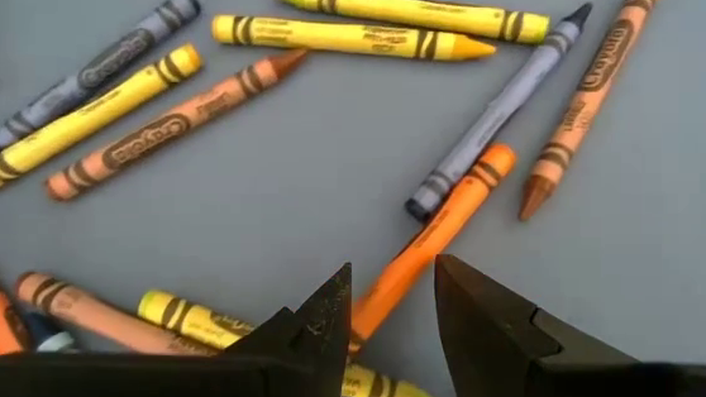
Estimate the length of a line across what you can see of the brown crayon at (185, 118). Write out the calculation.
Physical size ≈ 9.2 cm
Edges: (48, 194), (306, 51)
Size in the image = √((306 − 48)² + (194 − 51)²) = 295 px
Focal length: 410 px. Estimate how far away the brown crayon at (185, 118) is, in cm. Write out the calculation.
Distance from the camera = focal length × physical size / size in the image = 410 × 9.2 / 295 = 12.8 cm
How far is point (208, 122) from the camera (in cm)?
13.3
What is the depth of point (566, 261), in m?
0.118
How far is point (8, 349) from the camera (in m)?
0.114
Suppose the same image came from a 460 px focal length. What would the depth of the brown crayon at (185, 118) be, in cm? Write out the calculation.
Distance from the camera = focal length × physical size / size in the image = 460 × 9.2 / 295 = 14.3 cm
